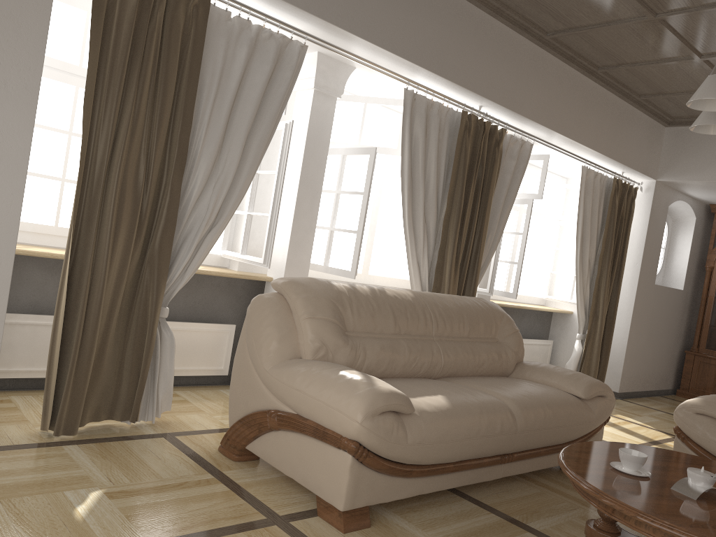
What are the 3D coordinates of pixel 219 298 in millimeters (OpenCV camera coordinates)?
(-950, 203, 4242)

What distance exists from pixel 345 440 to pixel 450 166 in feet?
8.89

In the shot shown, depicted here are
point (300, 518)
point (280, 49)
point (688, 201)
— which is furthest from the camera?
point (688, 201)

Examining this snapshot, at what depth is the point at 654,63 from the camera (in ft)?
15.8

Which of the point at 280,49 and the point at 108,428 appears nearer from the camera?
the point at 108,428

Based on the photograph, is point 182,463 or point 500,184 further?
point 500,184

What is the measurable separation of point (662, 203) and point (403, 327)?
455 centimetres

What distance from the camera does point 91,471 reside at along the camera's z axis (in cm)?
254

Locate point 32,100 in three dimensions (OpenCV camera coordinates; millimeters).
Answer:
(-1331, -688, 2536)

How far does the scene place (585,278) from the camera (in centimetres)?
606

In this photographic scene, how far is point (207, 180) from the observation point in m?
3.29

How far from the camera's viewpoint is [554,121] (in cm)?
504

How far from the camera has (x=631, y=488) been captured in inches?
87.4

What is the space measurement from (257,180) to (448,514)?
2.37m

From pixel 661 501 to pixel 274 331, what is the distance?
1.70 m

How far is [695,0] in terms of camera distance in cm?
375

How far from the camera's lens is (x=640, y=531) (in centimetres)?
203

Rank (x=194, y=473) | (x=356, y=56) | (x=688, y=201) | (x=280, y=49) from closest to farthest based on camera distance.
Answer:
1. (x=194, y=473)
2. (x=280, y=49)
3. (x=356, y=56)
4. (x=688, y=201)

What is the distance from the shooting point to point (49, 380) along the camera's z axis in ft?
9.39

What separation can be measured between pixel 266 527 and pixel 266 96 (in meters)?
2.28

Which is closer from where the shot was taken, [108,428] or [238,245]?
[108,428]

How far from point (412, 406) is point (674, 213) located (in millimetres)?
6018

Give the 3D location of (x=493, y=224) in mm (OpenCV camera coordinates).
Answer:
(1087, -355, 4956)
